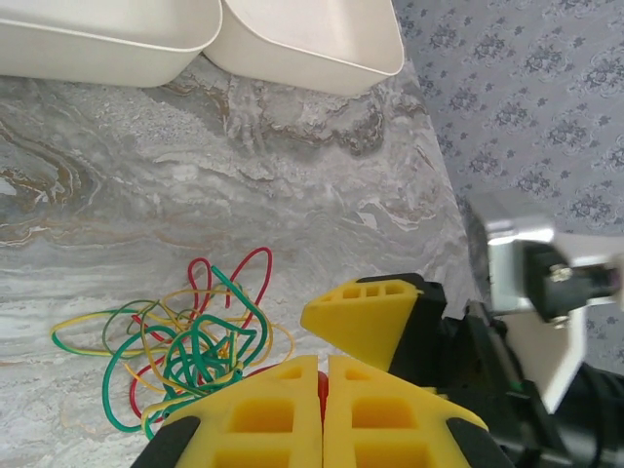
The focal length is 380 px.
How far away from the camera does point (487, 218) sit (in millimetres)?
141

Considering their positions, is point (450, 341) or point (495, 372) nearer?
point (495, 372)

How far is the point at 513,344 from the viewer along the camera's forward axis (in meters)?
0.170

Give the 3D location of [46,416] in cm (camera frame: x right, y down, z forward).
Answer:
(-17.3, 11.6, 24.1)

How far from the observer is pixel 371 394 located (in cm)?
7.1

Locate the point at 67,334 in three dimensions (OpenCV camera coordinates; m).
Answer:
(-0.169, 0.068, 0.257)

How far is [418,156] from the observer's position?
0.587 m

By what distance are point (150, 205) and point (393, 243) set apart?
1.004ft

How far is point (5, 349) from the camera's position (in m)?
0.236

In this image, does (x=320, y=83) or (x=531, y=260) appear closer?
(x=531, y=260)

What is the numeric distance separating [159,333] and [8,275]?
0.345ft

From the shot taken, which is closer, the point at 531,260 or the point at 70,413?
the point at 531,260

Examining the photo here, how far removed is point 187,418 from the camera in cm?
6.3

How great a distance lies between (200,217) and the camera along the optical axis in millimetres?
337

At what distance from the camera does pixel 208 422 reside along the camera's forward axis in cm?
6.3

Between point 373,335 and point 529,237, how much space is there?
106mm

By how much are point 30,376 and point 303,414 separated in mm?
258
